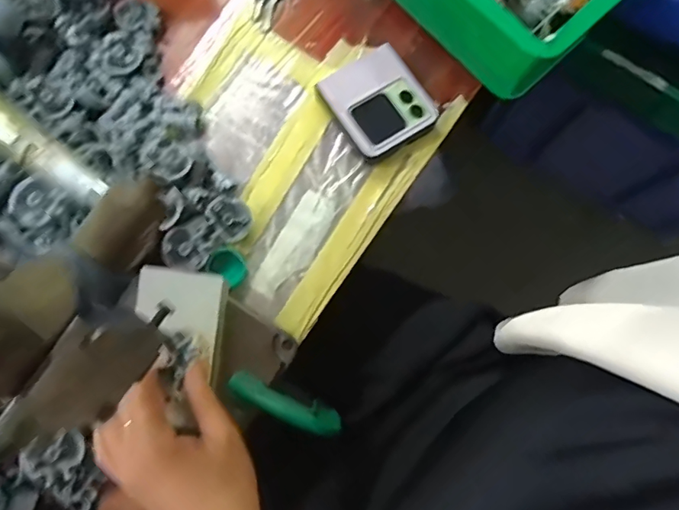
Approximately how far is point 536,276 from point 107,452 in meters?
1.140

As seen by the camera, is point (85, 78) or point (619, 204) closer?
point (85, 78)

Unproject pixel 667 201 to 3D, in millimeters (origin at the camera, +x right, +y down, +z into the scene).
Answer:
(713, -117, 1056)

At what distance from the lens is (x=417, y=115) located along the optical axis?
0.423 m

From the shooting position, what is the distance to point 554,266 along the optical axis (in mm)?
1231

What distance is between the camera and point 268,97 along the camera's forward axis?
1.465 feet

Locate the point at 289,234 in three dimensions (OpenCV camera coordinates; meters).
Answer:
(-0.043, -0.018, 0.420)

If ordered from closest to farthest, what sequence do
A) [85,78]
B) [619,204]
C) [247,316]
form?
[247,316]
[85,78]
[619,204]

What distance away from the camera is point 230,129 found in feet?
1.449

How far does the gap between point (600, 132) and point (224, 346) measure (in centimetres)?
98.8

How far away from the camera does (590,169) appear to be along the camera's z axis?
43.86 inches

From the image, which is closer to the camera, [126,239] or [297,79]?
[126,239]

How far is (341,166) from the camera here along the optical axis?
431 mm

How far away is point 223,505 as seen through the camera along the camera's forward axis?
288mm

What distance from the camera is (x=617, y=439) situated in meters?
0.218

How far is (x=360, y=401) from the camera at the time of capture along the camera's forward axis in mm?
510

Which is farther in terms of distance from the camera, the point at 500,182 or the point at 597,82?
the point at 500,182

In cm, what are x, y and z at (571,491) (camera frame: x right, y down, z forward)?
(10.4, 10.6, 21.8)

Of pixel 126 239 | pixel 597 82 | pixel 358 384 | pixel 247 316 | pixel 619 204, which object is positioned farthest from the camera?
pixel 619 204

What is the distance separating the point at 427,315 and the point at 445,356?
4.8cm

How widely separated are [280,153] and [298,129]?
0.027m

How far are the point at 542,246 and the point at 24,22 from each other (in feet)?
3.773

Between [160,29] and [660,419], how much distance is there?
1.575ft
